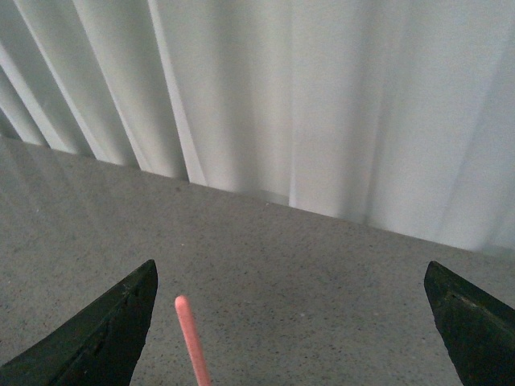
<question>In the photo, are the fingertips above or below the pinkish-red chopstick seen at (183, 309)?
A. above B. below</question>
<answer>A.</answer>
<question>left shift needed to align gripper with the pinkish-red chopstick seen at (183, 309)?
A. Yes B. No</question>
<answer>A.</answer>
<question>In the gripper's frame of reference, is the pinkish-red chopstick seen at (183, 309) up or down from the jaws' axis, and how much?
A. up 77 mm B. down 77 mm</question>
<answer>B.</answer>
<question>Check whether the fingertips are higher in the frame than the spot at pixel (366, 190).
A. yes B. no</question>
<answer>B.</answer>
